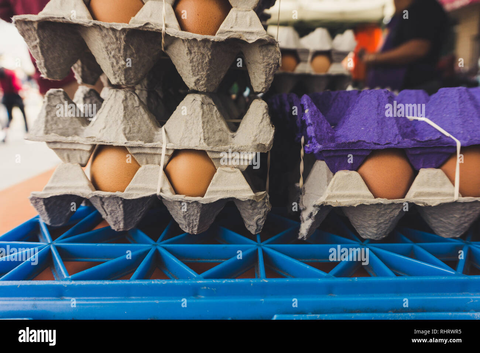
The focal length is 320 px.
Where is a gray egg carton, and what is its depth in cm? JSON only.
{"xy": [148, 152], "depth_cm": 25.8}
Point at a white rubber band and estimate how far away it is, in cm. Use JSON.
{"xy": [457, 150], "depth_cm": 25.2}
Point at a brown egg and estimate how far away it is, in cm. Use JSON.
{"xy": [387, 173], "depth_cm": 25.6}
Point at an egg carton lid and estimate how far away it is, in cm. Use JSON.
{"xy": [146, 129], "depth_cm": 26.4}
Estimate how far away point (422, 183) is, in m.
0.257
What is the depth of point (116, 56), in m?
0.247
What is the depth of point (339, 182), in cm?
25.4
